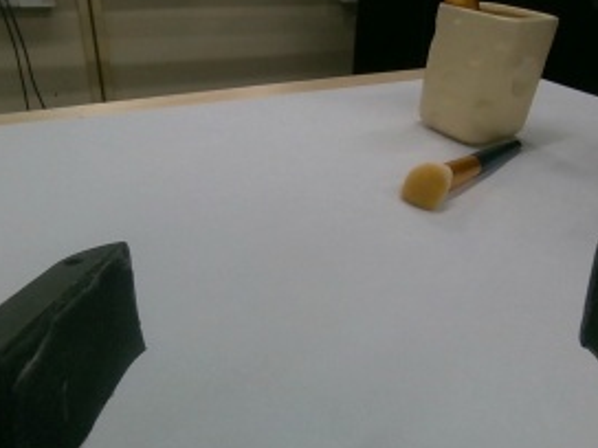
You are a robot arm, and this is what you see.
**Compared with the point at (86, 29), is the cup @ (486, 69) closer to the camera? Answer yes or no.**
yes

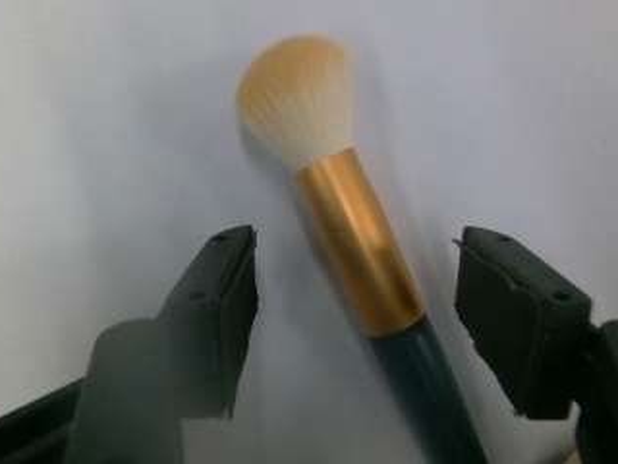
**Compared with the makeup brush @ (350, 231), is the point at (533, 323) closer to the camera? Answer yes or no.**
yes

